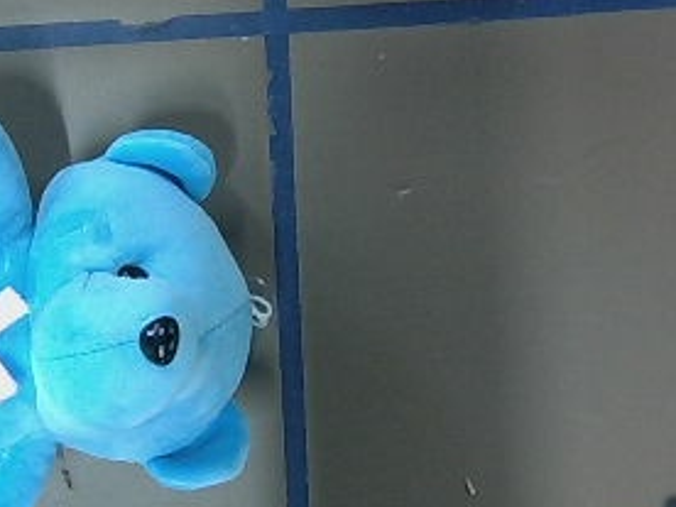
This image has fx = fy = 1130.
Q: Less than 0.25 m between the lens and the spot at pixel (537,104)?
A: No.
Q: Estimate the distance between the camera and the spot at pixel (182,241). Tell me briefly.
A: It's 0.421 m away.
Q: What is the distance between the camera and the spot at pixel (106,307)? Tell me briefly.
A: Somewhere near 0.400 m.
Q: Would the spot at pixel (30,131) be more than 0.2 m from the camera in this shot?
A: Yes.
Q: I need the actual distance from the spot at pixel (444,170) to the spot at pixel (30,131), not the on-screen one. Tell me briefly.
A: The distance is about 0.172 m.
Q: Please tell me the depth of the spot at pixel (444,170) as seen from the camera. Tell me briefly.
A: Maybe 0.478 m.
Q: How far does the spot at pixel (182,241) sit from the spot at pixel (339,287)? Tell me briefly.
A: It comes to 0.086 m.
